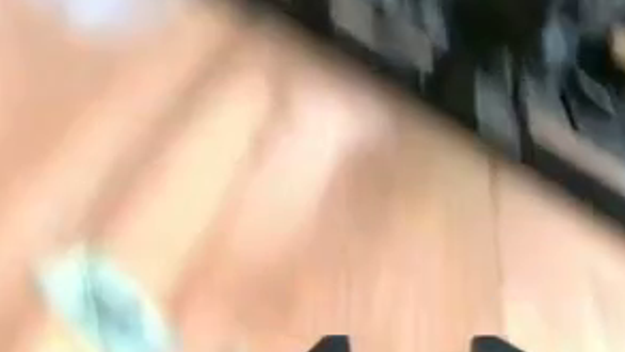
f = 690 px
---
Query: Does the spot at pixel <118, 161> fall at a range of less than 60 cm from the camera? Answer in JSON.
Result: {"result": true}
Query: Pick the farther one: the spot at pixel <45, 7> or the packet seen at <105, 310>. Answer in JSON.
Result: {"result": "spot at pixel <45, 7>"}
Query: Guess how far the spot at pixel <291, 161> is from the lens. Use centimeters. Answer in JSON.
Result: {"result_cm": 45.1}
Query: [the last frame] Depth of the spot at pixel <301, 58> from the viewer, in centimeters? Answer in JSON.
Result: {"result_cm": 58.4}
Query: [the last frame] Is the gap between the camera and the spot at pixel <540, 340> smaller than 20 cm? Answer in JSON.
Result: {"result": false}
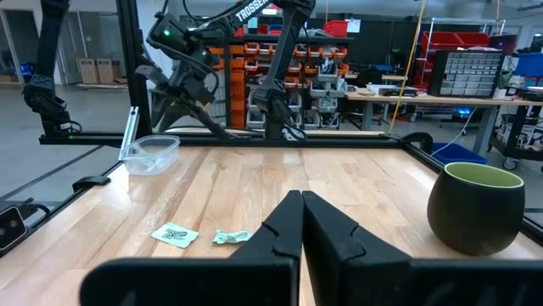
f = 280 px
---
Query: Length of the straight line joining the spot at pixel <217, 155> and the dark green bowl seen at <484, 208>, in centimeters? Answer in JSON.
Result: {"result_cm": 53.4}
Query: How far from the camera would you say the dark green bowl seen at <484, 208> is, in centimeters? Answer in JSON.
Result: {"result_cm": 32.8}
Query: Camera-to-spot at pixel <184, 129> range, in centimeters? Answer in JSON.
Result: {"result_cm": 80.8}
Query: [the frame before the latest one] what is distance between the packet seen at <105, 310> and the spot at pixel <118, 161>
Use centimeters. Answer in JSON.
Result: {"result_cm": 10.2}
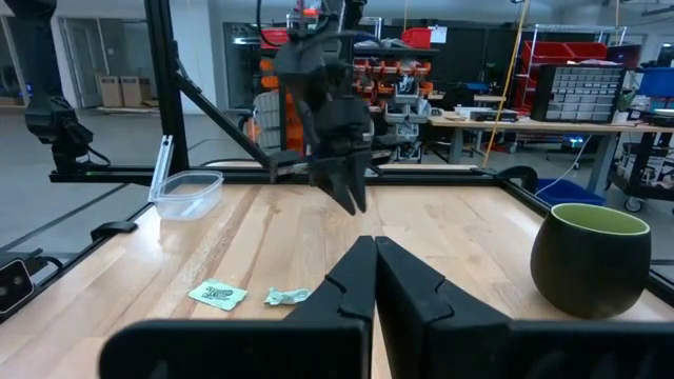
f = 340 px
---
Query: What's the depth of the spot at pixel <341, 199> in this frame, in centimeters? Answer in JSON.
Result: {"result_cm": 43.2}
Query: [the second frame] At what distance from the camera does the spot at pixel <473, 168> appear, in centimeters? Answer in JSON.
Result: {"result_cm": 38.4}
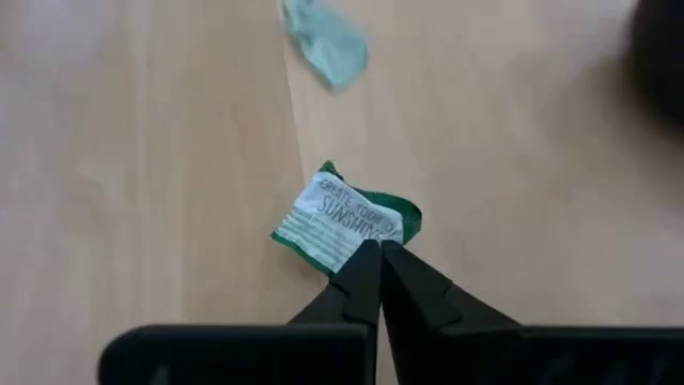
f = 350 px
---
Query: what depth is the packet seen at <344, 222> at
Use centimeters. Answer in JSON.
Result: {"result_cm": 11.1}
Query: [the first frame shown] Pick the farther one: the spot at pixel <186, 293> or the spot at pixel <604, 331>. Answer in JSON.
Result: {"result": "spot at pixel <604, 331>"}
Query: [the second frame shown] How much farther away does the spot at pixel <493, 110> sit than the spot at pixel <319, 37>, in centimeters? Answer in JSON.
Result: {"result_cm": 58.9}
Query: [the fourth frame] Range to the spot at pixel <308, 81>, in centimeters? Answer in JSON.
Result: {"result_cm": 16.2}
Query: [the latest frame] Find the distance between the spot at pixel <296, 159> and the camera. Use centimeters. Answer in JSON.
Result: {"result_cm": 14.3}
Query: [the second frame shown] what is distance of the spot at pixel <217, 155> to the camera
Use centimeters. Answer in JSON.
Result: {"result_cm": 68.8}
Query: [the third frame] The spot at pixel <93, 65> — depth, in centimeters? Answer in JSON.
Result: {"result_cm": 472.4}
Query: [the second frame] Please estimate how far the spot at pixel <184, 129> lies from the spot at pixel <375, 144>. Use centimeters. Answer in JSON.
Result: {"result_cm": 55.0}
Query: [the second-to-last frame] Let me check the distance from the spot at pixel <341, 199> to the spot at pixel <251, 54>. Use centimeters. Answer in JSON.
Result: {"result_cm": 476.3}
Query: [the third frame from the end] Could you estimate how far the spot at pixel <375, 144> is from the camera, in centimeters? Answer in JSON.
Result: {"result_cm": 77.1}
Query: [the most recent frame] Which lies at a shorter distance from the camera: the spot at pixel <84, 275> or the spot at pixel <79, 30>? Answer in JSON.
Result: {"result": "spot at pixel <84, 275>"}
